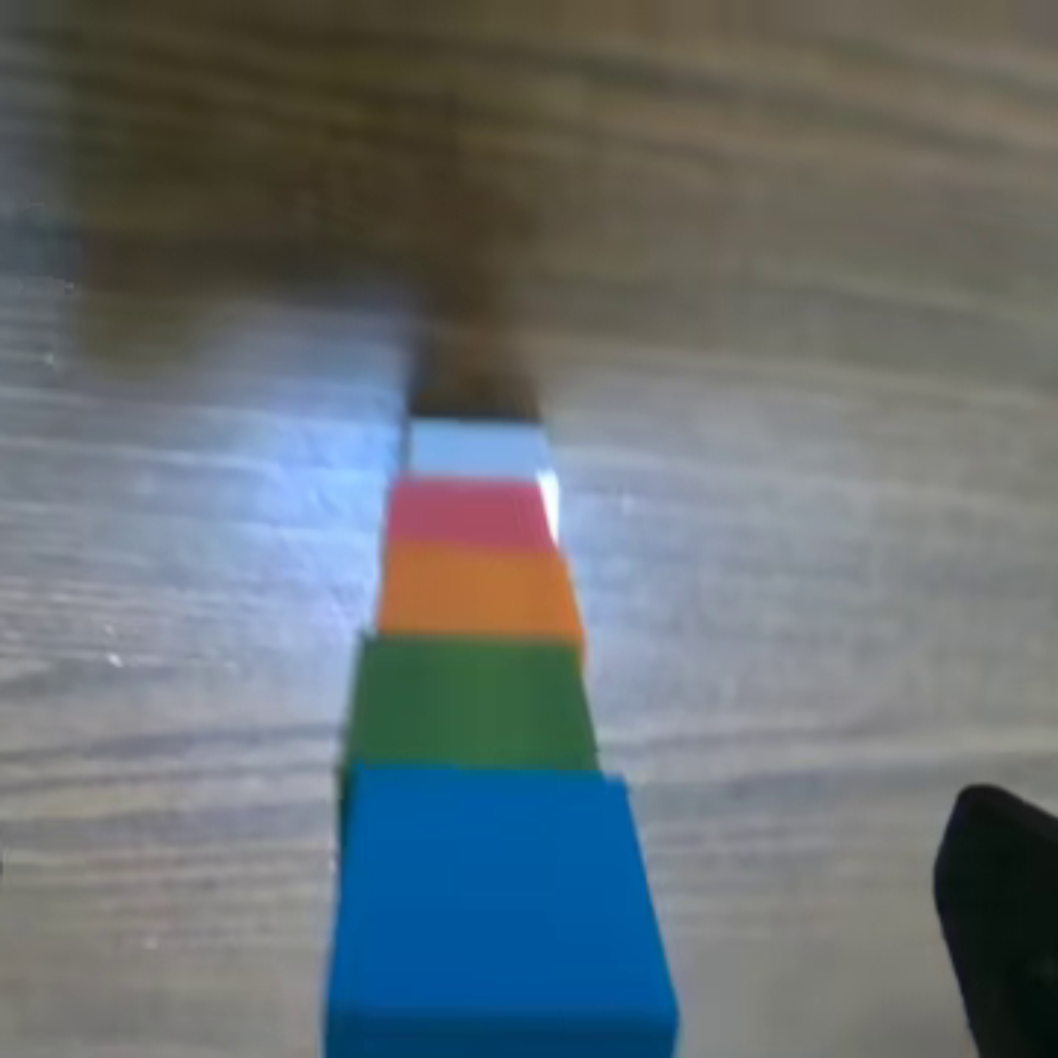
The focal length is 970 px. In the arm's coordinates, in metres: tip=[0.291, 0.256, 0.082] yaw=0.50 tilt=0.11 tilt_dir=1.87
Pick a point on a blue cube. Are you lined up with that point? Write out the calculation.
Blue cube: pixel (501, 959)
Where the gripper would land: (456, 834)
Offset right in the picture ≈ 0.004 m
Offset up in the picture ≈ 0.001 m
Picture right, in the arm's axes = (cos(yaw), sin(yaw)) = (cos(0.50), sin(0.50)) = (0.878, 0.479)
Picture up, in the arm's axes = (-sin(yaw), cos(yaw)) = (-0.479, 0.878)
Move = offset right × picture right + offset up × picture up = 0.004 × (0.878, 0.479) + 0.001 × (-0.479, 0.878) = (0.003, 0.003) m
Target = tip + move = (0.291, 0.256) + (0.003, 0.003) = (0.294, 0.259) m
Distance to move = √(0.003² + 0.003²) = 0.004 m
Lined up (within 0.02 m)? 0.004 < 0.02, so yes
